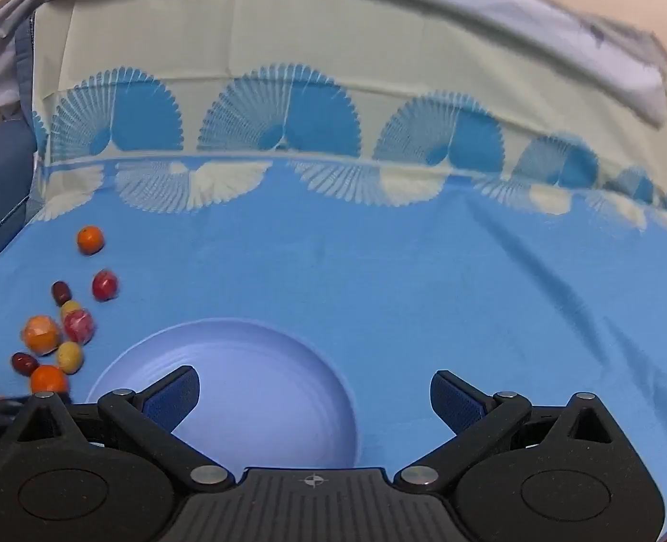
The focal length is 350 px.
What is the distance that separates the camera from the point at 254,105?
54.4 cm

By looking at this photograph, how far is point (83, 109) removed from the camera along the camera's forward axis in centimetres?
46.7

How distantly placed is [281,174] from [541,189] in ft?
1.70

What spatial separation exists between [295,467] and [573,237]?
1.797ft

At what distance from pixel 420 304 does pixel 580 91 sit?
685mm

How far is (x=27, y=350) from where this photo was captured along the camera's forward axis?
25.6 centimetres

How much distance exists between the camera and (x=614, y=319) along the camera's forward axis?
0.33 metres

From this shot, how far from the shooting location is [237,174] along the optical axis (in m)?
0.55

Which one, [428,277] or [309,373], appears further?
[428,277]

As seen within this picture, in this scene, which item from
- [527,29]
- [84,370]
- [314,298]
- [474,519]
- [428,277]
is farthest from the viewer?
[527,29]

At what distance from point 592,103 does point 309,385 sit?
0.85 meters

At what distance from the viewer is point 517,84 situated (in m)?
0.58

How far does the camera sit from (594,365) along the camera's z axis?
0.29 m

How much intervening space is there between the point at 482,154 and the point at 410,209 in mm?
263

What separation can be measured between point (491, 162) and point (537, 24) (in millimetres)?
332

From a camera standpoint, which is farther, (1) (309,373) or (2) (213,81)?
(2) (213,81)

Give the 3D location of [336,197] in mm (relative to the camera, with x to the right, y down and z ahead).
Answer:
(5, -108, 521)

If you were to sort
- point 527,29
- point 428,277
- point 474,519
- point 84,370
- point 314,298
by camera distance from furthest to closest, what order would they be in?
point 527,29 > point 428,277 > point 314,298 > point 84,370 > point 474,519

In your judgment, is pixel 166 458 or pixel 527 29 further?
pixel 527 29

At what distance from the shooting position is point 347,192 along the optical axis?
0.53 meters

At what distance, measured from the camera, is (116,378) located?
23.5 centimetres

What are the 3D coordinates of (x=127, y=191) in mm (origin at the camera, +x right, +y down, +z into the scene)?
(-336, -134, 511)

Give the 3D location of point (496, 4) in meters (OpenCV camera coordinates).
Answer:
(0.317, -0.509, 0.488)
